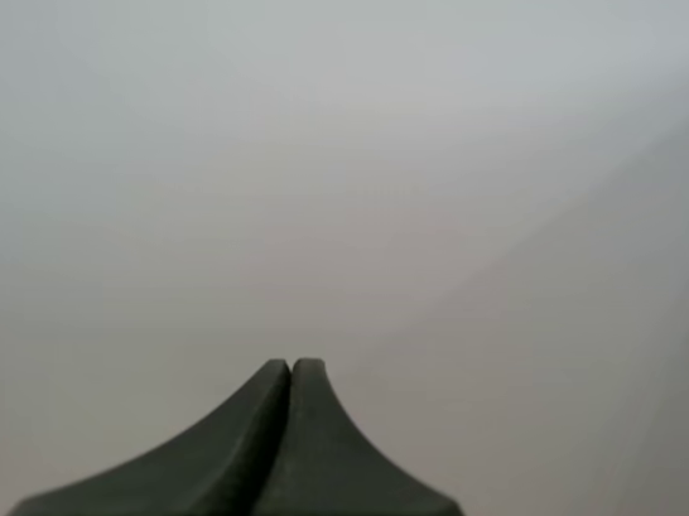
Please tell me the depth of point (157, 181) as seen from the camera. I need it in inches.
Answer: Looks like 21.8 inches.
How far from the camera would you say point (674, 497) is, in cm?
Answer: 53.9 centimeters or so.
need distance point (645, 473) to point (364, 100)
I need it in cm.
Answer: Around 51.6 centimeters.
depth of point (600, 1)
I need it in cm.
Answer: 48.9 centimeters, roughly.
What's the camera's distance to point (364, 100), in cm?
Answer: Estimated at 52.1 centimeters.
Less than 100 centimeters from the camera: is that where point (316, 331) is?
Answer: Yes.
